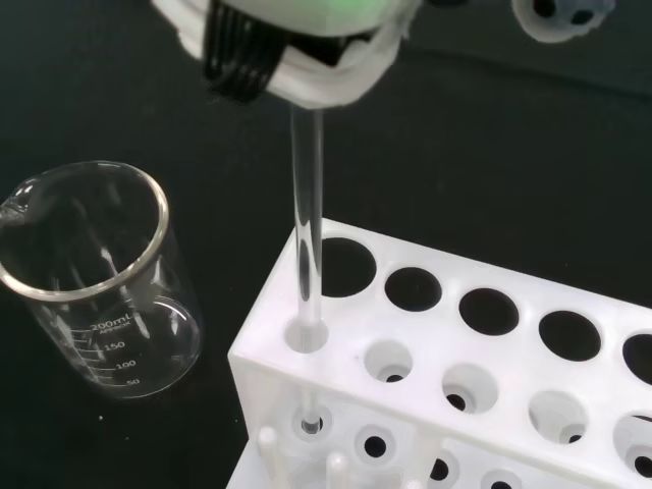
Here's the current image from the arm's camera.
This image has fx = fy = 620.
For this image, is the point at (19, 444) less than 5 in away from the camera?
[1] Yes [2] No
2
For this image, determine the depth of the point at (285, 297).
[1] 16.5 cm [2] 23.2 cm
2
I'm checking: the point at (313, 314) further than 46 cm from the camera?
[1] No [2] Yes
1
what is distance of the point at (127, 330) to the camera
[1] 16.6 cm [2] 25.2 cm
2
